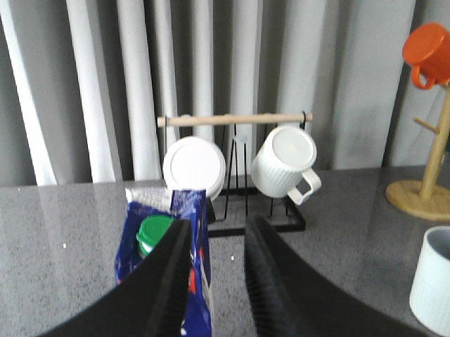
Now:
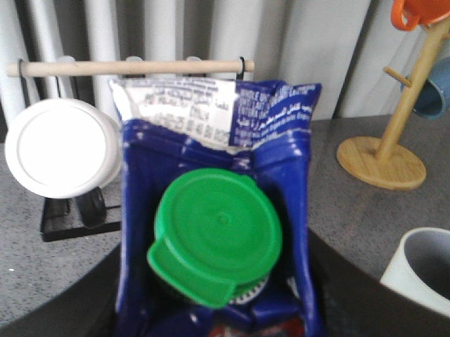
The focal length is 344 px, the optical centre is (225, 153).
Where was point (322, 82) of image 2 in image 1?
[369, 135]
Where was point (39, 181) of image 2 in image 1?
[178, 187]
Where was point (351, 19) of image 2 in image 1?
[389, 86]
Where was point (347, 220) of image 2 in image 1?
[395, 240]
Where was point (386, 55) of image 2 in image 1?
[423, 113]
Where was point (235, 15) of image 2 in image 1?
[298, 86]
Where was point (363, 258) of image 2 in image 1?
[408, 266]
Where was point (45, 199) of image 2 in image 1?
hidden
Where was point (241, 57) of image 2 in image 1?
[303, 111]
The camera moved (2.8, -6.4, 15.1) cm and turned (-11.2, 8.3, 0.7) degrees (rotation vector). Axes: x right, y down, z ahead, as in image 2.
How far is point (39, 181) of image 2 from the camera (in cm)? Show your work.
In image 1: (178, 187)
Lens distortion: small
Corrected for the turn = (178, 187) rotated by (11.2, -8.3, -0.7) degrees = (126, 120)
Disparity in x = 126 - 39 = 87 px
Pixels from centre = 126 - 225 = -99 px
Depth = (focal length * move right - pixels from centre * move ahead) / disparity = (344 * 2.8 - (-99) * 15.1) / 87 = (963.2 - (-1494.9)) / 87 = 2458.1 / 87 = 28.3 cm
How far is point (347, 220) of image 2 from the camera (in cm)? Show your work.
In image 1: (395, 240)
Lens distortion: small
Corrected for the turn = (395, 240) rotated by (11.2, -8.3, -0.7) degrees = (334, 166)
Disparity in y = 166 - 220 = -54 px
Pixels from centre = 166 - 153 = 13 px
Depth = (focal length * move down - pixels from centre * move ahead) / disparity = (344 * (-6.4) - 13 * 15.1) / (-54) = (-2201.6 - 196.3) / (-54) = -2397.9 / (-54) = 44.4 cm
